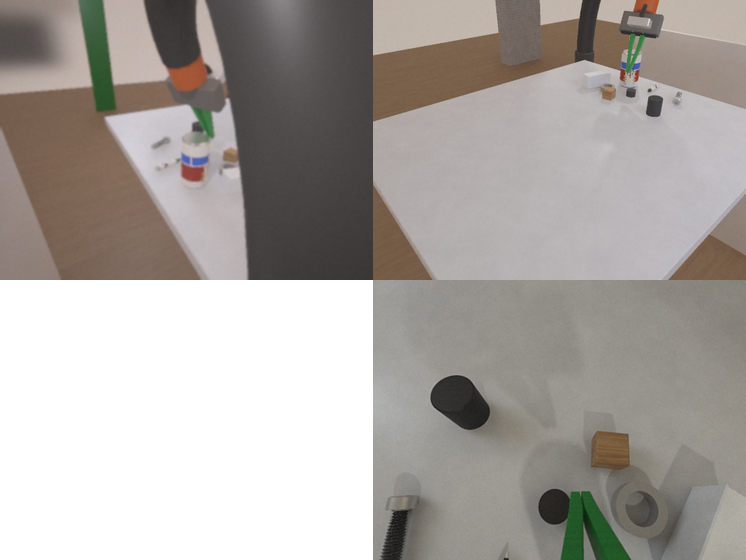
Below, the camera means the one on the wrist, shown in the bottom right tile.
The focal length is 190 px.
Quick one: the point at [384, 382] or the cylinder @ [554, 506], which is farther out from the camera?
the point at [384, 382]
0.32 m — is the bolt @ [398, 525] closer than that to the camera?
yes
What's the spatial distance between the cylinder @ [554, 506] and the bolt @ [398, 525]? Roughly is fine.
0.14 m
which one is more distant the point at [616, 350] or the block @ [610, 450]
the point at [616, 350]
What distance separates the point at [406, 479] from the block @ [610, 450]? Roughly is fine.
0.22 m
